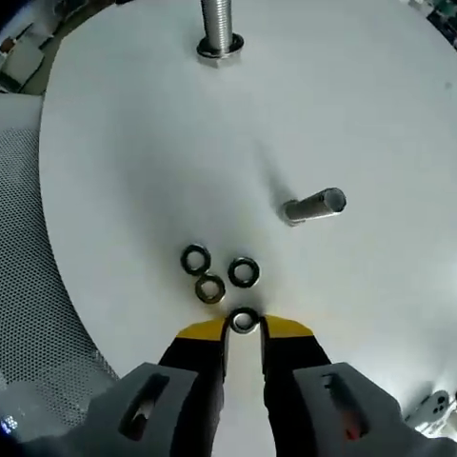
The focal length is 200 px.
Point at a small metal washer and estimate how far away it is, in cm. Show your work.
Position in the image: (208, 278)
Edges: (195, 289), (225, 289)
Span in the image = 225 - 195 = 30 px
Real span: about 1.8 cm
Depth = focal length * real span / span in the image = 200 * 1.8 / 30 = 12.0 cm
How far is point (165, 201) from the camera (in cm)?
12.1
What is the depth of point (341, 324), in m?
0.12
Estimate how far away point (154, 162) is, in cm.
12.1
